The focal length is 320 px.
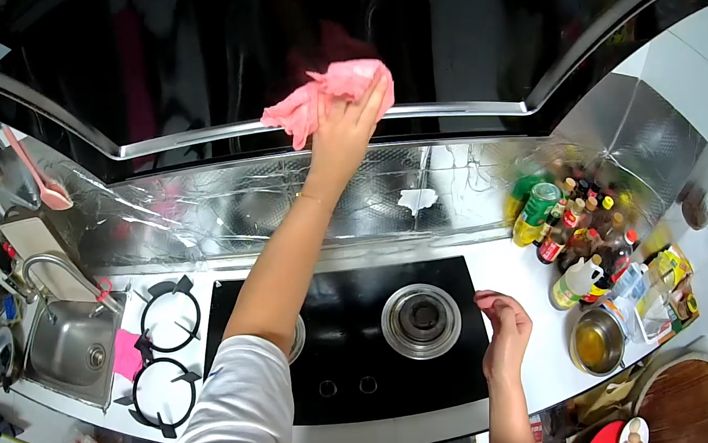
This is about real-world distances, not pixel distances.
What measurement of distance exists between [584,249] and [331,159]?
81.6 centimetres

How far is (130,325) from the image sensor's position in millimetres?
768

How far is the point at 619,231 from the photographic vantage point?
684mm

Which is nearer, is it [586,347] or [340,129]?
[340,129]

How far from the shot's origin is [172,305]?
0.815 meters

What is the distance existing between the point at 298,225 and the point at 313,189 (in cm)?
6.2

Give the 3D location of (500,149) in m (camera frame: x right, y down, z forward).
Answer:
(0.346, -0.166, 0.684)

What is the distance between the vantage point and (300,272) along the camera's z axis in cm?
37.5

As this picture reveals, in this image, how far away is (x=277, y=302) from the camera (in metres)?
0.346

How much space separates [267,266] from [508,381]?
1.119 feet

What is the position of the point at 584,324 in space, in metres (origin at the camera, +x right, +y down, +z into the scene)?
(0.666, 0.292, 0.708)

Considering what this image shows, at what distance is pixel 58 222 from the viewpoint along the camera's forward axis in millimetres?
661

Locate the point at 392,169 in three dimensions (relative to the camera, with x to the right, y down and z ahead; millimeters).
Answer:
(87, -116, 707)

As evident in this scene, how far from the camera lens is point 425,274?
3.585 ft

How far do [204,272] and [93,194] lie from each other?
0.419 meters

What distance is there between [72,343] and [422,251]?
1365 mm

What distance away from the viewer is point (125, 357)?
687 mm

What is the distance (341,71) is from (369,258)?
0.648 metres

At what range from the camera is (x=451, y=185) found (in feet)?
2.469
